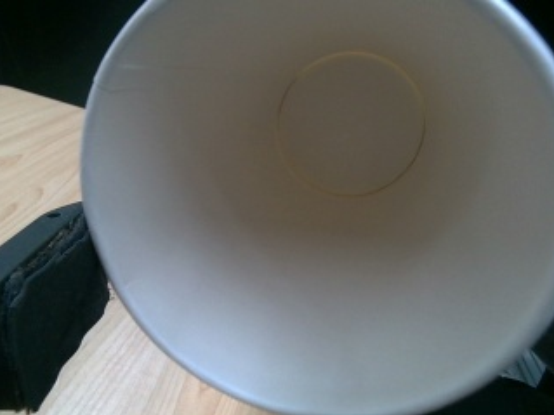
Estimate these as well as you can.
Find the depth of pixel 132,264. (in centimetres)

7.3 centimetres.

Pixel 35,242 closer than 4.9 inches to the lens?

Yes.

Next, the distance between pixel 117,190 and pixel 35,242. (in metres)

0.017 metres.

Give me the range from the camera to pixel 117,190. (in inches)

2.9 inches.

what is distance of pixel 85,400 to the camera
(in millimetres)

204 millimetres.

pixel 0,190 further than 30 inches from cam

No.

